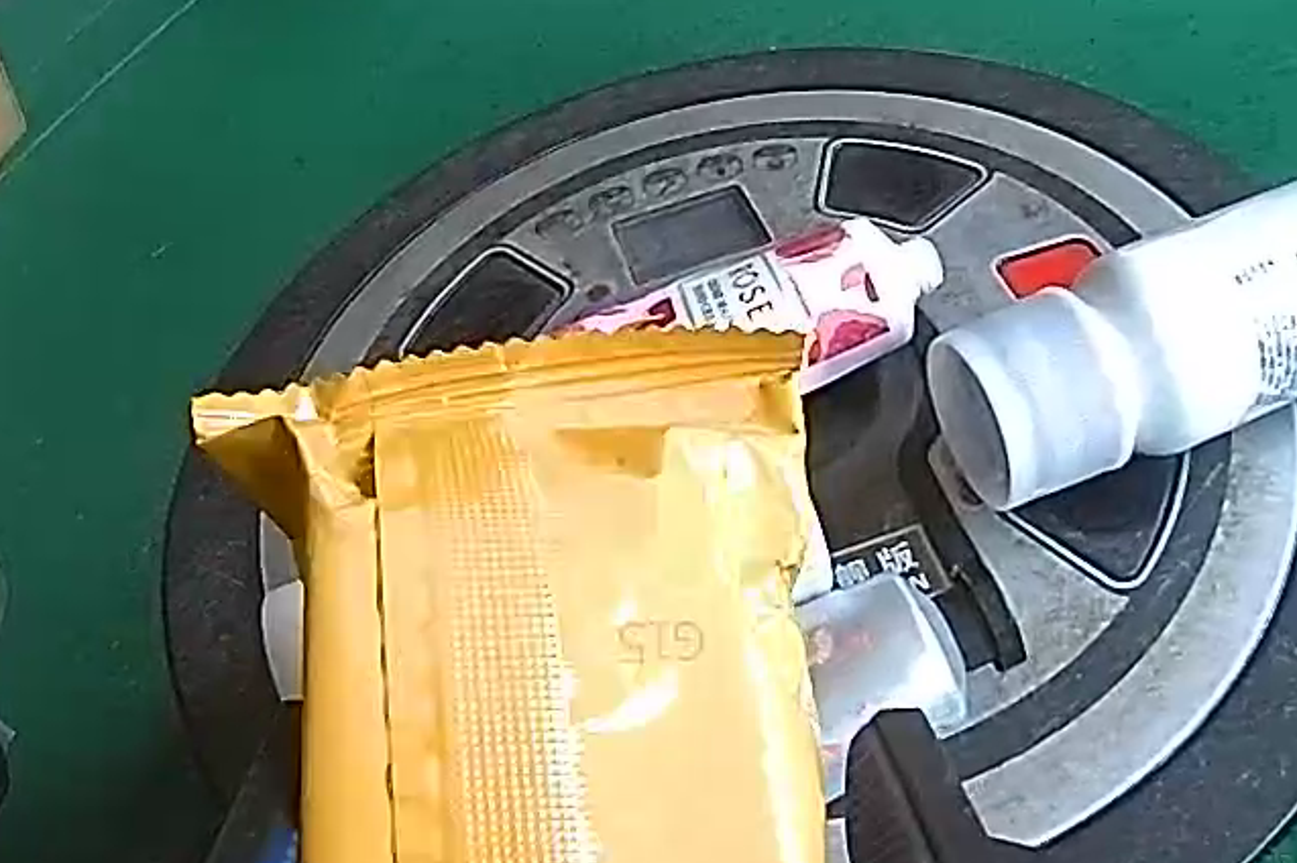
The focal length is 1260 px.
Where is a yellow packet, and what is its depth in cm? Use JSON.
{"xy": [562, 829], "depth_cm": 9.3}
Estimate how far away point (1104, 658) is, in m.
0.173
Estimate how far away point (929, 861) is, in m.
0.087
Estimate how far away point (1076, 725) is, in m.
0.167
